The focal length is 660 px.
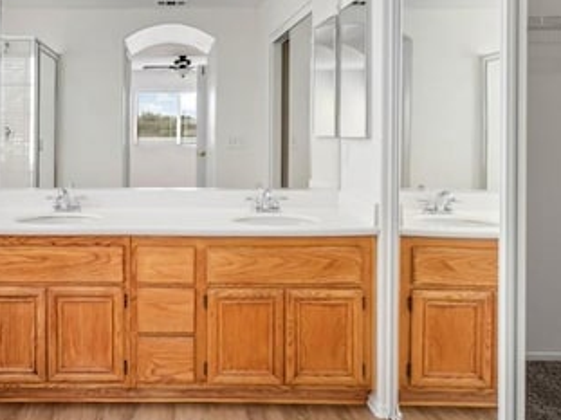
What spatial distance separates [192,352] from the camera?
298 cm

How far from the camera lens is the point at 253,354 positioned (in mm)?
3014

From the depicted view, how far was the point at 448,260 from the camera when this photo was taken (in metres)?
2.50

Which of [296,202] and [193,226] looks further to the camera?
[296,202]

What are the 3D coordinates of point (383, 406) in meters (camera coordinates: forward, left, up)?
(3.04, -0.42, -0.84)

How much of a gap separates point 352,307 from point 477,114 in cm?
117

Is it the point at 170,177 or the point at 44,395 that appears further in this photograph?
the point at 170,177

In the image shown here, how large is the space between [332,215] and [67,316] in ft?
4.67

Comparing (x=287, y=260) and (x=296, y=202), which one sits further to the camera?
(x=296, y=202)

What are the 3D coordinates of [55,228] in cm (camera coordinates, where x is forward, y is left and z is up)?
(282, 99, -8)

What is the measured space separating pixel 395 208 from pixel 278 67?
1.08 metres

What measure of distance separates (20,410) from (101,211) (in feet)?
3.51

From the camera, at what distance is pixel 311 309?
9.96 ft

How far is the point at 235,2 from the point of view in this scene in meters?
3.49

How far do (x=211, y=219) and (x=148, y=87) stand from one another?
0.80 metres

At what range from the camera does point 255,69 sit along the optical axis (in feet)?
11.7

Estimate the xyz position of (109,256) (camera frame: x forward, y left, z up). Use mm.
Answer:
(2882, 762, -211)

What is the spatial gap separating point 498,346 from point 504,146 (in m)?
0.59

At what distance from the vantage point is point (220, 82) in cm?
353

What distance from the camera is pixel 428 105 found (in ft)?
8.46

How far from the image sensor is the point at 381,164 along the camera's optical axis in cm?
301
